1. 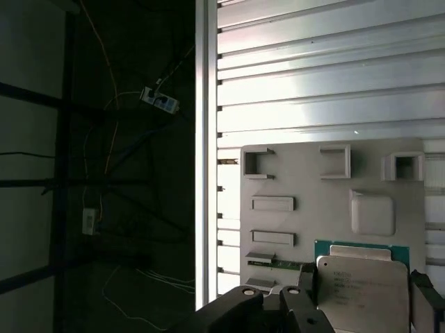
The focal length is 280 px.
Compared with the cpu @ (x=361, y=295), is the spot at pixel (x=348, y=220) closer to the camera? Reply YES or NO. NO
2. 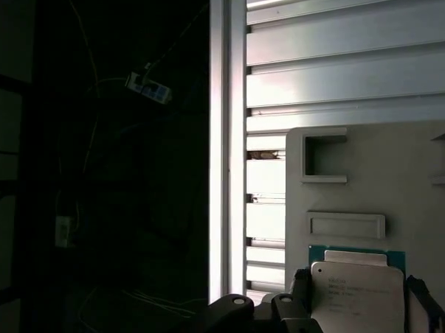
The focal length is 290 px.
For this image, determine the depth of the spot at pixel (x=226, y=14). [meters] 0.272 meters
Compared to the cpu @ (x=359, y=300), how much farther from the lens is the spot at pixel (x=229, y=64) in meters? 0.126 meters
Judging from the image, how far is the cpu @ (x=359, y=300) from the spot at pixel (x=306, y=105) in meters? 0.157 meters
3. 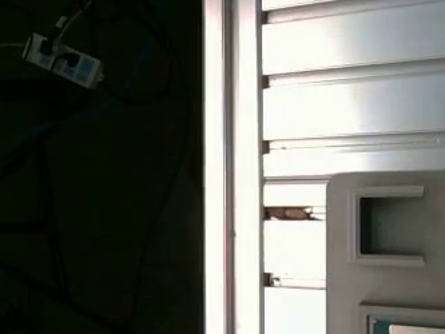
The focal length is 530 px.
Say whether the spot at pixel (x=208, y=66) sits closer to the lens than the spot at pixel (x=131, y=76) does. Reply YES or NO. YES
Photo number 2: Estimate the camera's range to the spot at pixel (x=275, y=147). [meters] 0.253 meters
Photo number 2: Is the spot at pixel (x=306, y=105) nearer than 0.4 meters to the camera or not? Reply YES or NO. YES
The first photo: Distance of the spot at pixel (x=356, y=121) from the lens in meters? 0.330 meters
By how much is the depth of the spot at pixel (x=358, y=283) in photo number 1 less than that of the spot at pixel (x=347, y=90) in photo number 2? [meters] 0.094 meters
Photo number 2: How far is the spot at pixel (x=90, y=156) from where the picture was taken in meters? 1.376 meters
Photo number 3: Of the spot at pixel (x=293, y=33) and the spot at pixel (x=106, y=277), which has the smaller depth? the spot at pixel (x=293, y=33)
